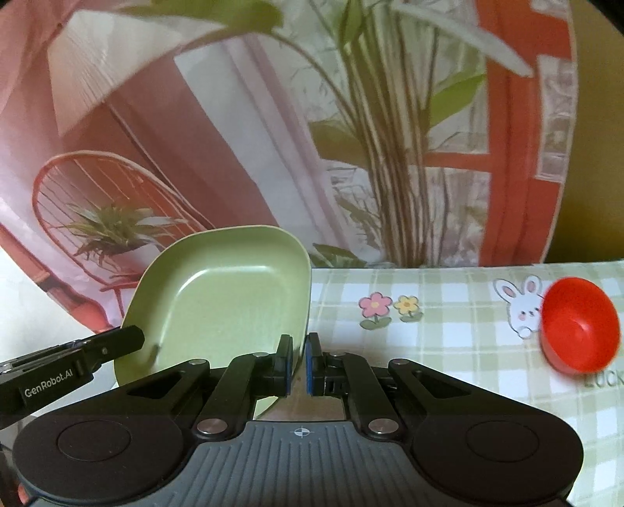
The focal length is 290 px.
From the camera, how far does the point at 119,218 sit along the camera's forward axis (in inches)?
17.04

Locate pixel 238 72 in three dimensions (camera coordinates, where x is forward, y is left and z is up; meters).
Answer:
(0.226, 0.057, 0.190)

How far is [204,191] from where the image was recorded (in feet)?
1.222

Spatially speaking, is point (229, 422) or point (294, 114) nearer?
point (229, 422)

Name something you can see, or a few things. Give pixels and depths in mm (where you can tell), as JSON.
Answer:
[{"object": "tablecloth", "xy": [449, 332], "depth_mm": 297}, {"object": "backdrop", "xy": [234, 137], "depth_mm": 293}, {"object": "green plate", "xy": [218, 296], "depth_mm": 189}, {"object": "red bowl", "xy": [579, 326]}]

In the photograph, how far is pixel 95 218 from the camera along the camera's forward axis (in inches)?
17.12

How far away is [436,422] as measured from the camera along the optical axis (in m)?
0.054

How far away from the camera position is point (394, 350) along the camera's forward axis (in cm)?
30.9

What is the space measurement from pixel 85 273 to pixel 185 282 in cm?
60.0

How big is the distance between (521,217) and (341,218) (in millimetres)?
242

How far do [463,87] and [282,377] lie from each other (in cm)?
27.7

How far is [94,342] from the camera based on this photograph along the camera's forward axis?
0.143m

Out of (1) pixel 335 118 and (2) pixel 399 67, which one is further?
(1) pixel 335 118

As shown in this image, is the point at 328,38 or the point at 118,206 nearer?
the point at 328,38

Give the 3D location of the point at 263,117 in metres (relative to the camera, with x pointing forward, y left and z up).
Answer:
(0.270, 0.036, 0.159)

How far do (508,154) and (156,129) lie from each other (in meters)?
0.394

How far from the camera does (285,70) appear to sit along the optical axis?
223mm

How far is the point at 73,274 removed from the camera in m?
0.594
